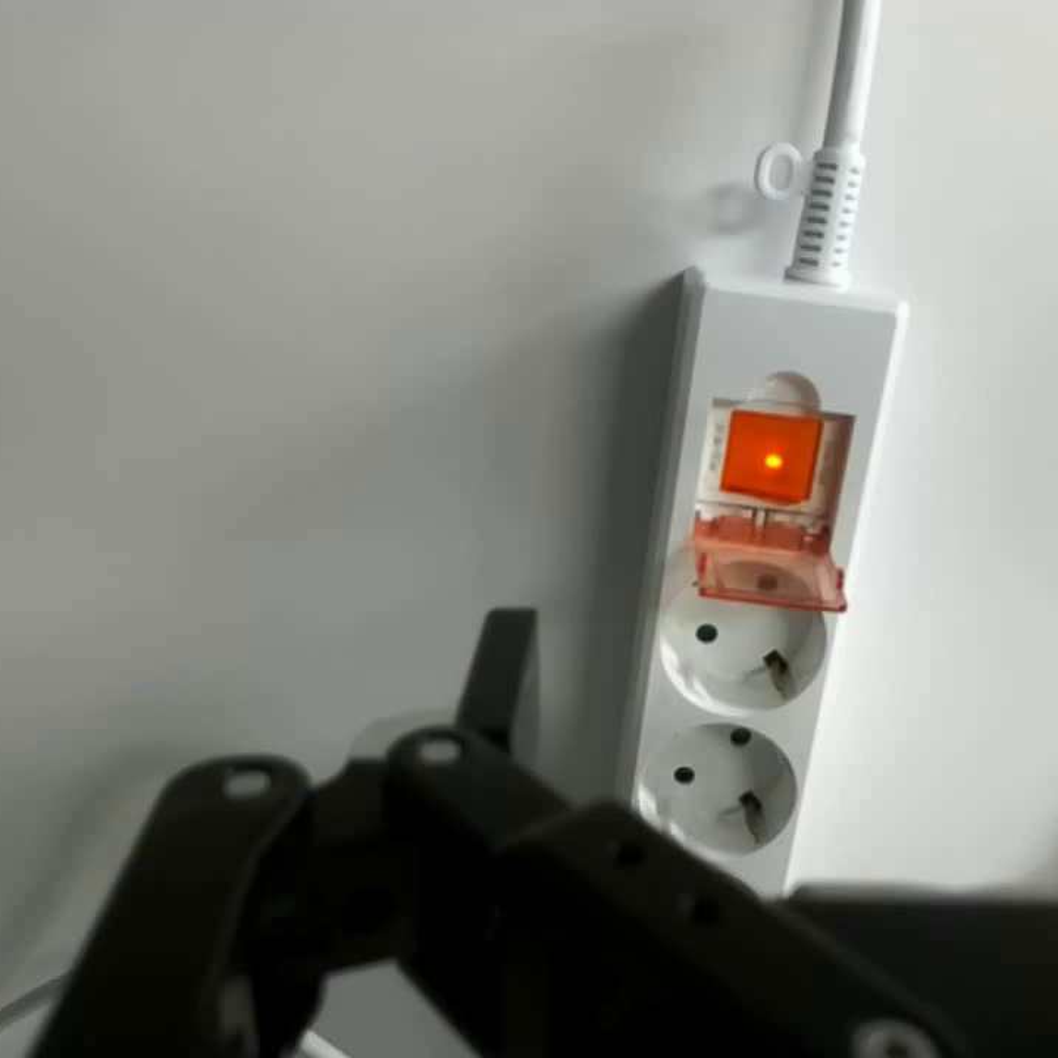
Q1. Edge to edge, how wide is the orange switch?
A1. 21 mm

